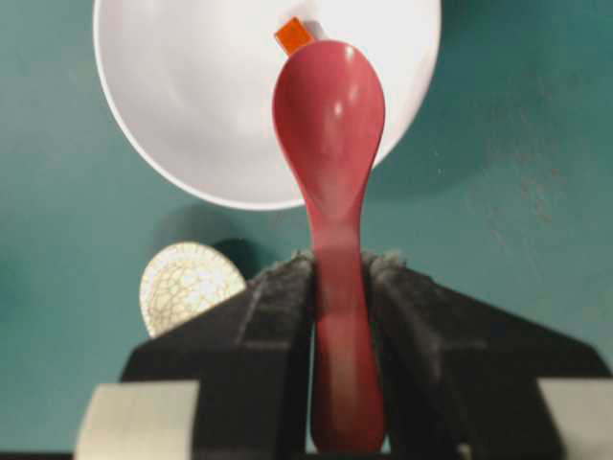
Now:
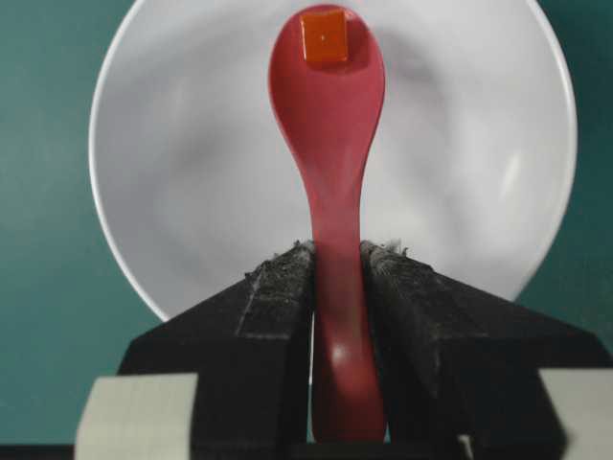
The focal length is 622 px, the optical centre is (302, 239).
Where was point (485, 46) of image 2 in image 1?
out of view
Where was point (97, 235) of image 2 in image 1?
[119, 133]
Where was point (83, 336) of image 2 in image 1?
[122, 213]
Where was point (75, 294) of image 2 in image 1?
[111, 181]
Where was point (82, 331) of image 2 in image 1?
[121, 208]
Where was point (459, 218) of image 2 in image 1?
[381, 74]
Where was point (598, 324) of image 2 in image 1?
[508, 144]
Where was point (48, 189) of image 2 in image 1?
[76, 102]
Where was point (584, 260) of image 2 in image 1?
[493, 95]
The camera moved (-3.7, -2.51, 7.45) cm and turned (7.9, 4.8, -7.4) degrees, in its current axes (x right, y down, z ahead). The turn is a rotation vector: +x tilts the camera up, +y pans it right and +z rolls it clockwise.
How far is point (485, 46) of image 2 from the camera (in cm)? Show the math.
In image 1: out of view, so can't triangulate
Depth by eye ≈ 20.8 cm
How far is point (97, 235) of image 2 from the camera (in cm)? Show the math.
In image 1: (119, 133)
Lens distortion: small
Without the rotation = (119, 133) rotated by (-7.9, -4.8, 7.4) degrees = (74, 192)
Disparity in y = 192 - 235 = -43 px
Pixels from centre = 192 - 239 = -47 px
Depth = (focal length · move down - pixels from centre · move ahead) / disparity = (622 · (-2.51) - (-47) · 7.45) / (-43) = (-1561.22 - (-350.15)) / (-43) = -1211.07 / (-43) = 28.2 cm
